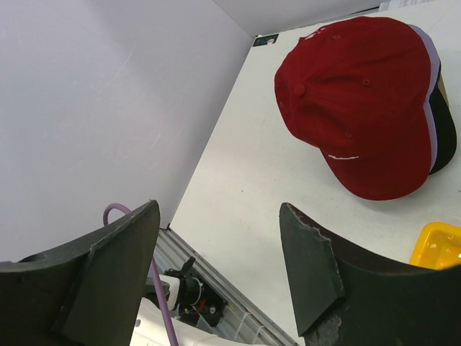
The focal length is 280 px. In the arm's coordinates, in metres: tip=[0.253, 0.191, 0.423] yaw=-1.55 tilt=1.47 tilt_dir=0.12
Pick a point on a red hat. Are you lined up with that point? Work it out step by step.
Red hat: at (356, 84)
Going straight down, the gripper lands at: (426, 296)
Error right in the image ~ 0.049 m (as if seen from straight overhead; perspective puts the point's pixel left of the landing spot)
Error up in the image ~ 0.194 m
Image right, in the arm's axes = (cos(yaw), sin(yaw)) = (cos(-1.55), sin(-1.55)) = (0.021, -1.000)
Image up, in the arm's axes = (-sin(yaw), cos(yaw)) = (1.000, 0.021)
Move = error right * image right + error up * image up = 0.049 * (0.021, -1.000) + 0.194 * (1.000, 0.021) = (0.195, -0.045) m
New position = tip + move = (0.253, 0.191) + (0.195, -0.045) = (0.448, 0.146) m
Length of the move = sqrt(0.195**2 + (-0.045)**2) = 0.200 m
Lined up (within 0.02 m)? 0.200 >= 0.02, so no
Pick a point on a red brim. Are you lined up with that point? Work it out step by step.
Red brim: at (390, 176)
Going straight down, the gripper lands at: (426, 296)
Error right in the image ~ 0.024 m (as if seen from straight overhead; perspective puts the point's pixel left of the landing spot)
Error up in the image ~ 0.148 m
Image right, in the arm's axes = (cos(yaw), sin(yaw)) = (cos(-1.55), sin(-1.55)) = (0.021, -1.000)
Image up, in the arm's axes = (-sin(yaw), cos(yaw)) = (1.000, 0.021)
Move = error right * image right + error up * image up = 0.024 * (0.021, -1.000) + 0.148 * (1.000, 0.021) = (0.149, -0.021) m
New position = tip + move = (0.253, 0.191) + (0.149, -0.021) = (0.402, 0.170) m
Length of the move = sqrt(0.149**2 + (-0.021)**2) = 0.150 m
Lined up (within 0.02 m)? 0.150 >= 0.02, so no
